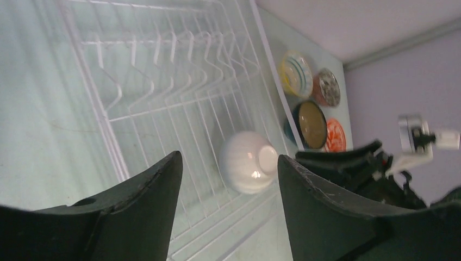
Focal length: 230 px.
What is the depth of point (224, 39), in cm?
51.5
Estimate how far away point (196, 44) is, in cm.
46.2
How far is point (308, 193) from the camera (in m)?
0.090
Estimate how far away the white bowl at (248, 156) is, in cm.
40.2
